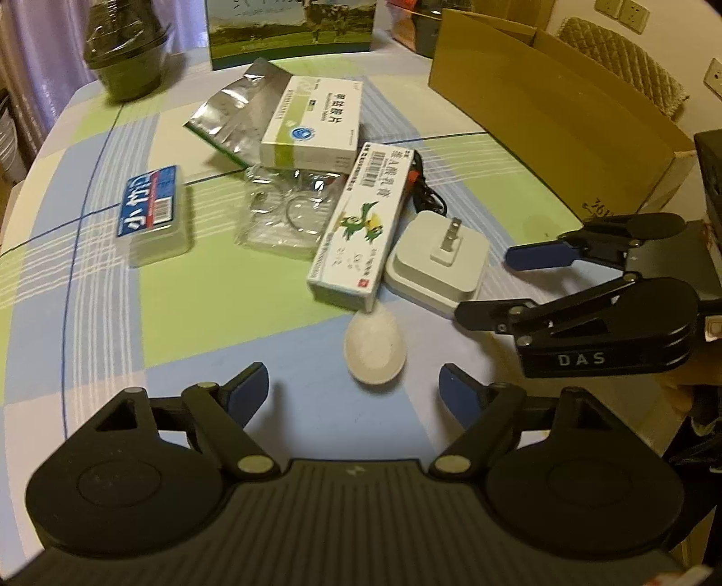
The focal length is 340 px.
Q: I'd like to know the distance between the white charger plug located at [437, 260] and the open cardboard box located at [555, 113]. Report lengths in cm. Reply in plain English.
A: The straight-line distance between the white charger plug located at [437, 260] and the open cardboard box located at [555, 113] is 22.6 cm.
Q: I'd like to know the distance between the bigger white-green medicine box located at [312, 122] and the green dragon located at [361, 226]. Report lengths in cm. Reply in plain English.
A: The straight-line distance between the bigger white-green medicine box located at [312, 122] and the green dragon located at [361, 226] is 10.5 cm.
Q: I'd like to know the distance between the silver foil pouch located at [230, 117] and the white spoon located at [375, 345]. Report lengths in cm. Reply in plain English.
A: The straight-line distance between the silver foil pouch located at [230, 117] and the white spoon located at [375, 345] is 22.9 cm.
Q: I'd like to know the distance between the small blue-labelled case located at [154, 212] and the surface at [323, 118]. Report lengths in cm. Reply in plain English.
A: The straight-line distance between the small blue-labelled case located at [154, 212] and the surface at [323, 118] is 14.9 cm.
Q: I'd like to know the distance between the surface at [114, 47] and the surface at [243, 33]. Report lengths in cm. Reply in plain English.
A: The straight-line distance between the surface at [114, 47] and the surface at [243, 33] is 19.7 cm.
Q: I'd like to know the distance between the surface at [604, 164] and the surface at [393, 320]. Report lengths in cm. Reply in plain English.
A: The straight-line distance between the surface at [604, 164] and the surface at [393, 320] is 25.1 cm.
